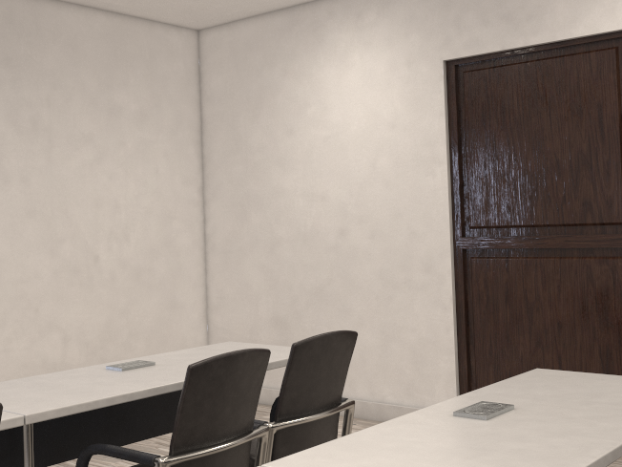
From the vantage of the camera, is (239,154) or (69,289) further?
(239,154)

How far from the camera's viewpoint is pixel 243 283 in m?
6.51

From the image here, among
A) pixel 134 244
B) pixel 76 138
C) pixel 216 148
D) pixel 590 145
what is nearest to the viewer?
pixel 590 145

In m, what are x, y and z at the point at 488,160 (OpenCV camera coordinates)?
(1.09, -0.45, 5.31)

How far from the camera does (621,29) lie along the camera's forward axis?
15.6ft

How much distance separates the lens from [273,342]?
6344mm

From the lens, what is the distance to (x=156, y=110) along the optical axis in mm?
6364

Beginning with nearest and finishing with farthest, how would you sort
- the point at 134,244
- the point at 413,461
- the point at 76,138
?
the point at 413,461, the point at 76,138, the point at 134,244

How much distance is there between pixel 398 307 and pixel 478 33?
182cm

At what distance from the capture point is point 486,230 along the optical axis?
5.35 meters

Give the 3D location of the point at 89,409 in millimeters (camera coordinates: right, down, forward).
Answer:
(-703, 557, 2660)

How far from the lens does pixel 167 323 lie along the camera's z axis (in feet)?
21.0

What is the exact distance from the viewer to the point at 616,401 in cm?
253

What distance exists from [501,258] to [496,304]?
0.93 feet

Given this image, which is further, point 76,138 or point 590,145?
point 76,138

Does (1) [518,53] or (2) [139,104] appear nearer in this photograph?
(1) [518,53]

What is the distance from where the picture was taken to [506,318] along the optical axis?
528cm

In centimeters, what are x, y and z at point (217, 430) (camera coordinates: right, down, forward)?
(-29, 61, 265)

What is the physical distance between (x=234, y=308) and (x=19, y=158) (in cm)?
206

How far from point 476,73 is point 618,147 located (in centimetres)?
99

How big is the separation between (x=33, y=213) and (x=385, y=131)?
2.40 m

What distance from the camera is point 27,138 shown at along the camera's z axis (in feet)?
17.9

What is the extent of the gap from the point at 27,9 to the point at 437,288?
3.26 meters
